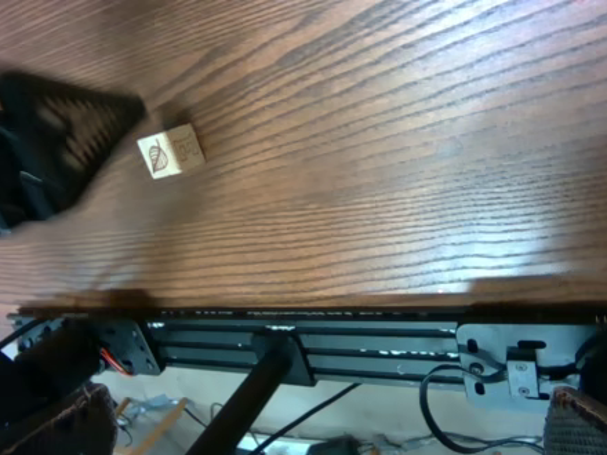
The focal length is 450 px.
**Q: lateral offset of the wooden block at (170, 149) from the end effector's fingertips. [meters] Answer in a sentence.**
The left-right offset of the wooden block at (170, 149) with respect to the end effector is 0.113 meters left.

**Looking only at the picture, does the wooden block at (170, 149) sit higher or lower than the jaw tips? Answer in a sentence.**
The wooden block at (170, 149) is higher in the picture.

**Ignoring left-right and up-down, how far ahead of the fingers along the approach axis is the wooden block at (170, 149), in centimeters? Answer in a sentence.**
Looking down the gripper's axis, the fingertips are behind the wooden block at (170, 149) by 24.6 centimeters.

